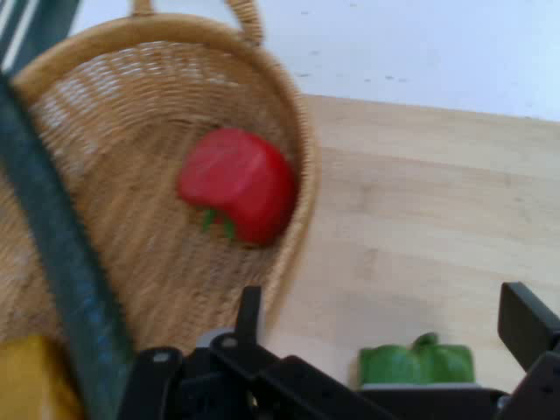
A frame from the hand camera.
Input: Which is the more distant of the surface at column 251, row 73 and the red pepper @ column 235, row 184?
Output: Farther: the surface at column 251, row 73
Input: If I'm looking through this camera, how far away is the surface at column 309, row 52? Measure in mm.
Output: About 441 mm from the camera.
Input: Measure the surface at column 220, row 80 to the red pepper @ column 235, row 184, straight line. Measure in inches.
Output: Straight line: 4.7 in.
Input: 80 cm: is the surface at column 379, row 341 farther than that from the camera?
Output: No
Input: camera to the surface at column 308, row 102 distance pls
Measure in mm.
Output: 421 mm.
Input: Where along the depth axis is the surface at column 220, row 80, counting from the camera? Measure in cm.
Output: The depth is 40.9 cm.
